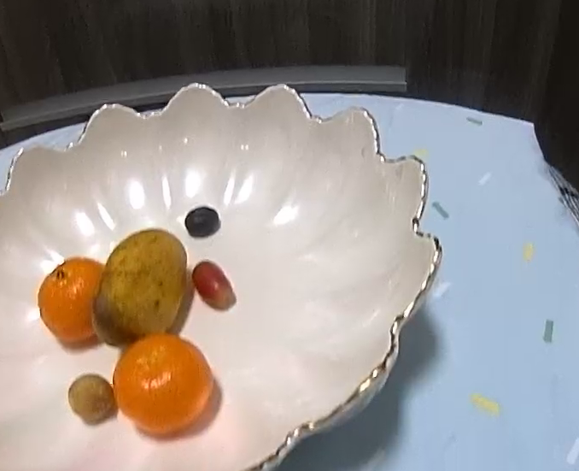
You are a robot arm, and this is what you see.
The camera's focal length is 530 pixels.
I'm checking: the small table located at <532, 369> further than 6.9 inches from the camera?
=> yep
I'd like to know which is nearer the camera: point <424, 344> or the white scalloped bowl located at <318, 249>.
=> point <424, 344>
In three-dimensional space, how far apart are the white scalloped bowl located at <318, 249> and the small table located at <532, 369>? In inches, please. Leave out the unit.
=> 5.3
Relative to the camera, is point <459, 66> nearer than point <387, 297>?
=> nope
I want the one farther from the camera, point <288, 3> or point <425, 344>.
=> point <288, 3>
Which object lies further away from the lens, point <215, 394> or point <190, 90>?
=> point <190, 90>
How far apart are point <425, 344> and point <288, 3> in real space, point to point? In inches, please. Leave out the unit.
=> 18.7
